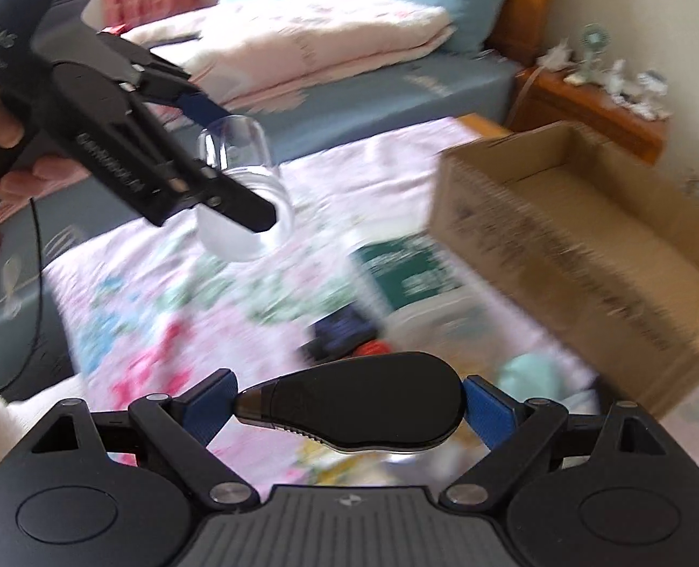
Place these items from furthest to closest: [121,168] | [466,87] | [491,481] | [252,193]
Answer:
[466,87]
[252,193]
[121,168]
[491,481]

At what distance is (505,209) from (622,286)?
0.10m

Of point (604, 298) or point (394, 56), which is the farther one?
point (394, 56)

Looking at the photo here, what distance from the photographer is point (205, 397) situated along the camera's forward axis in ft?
0.36

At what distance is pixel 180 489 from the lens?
0.06 m

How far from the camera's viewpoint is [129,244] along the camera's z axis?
321 mm

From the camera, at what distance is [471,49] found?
1.03m

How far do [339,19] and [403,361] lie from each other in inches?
40.05

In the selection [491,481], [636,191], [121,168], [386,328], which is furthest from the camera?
[636,191]

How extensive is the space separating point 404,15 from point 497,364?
42.09 inches

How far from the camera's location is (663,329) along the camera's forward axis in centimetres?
18.5

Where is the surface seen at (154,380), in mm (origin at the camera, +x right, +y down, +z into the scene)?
(-125, 62, 231)

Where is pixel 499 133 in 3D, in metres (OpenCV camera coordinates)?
(0.206, -0.207, 0.500)

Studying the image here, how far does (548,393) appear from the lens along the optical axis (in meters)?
0.22

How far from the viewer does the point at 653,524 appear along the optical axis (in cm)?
3.9

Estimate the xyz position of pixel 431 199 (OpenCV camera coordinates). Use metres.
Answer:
(0.066, -0.068, 0.315)

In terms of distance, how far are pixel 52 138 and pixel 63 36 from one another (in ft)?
0.20

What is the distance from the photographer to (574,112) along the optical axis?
36.43 inches

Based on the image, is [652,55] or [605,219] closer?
[605,219]

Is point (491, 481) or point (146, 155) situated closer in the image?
point (491, 481)

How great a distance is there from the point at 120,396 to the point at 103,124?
0.17 m

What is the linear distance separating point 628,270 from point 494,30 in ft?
3.81

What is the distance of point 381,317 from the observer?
0.24 metres
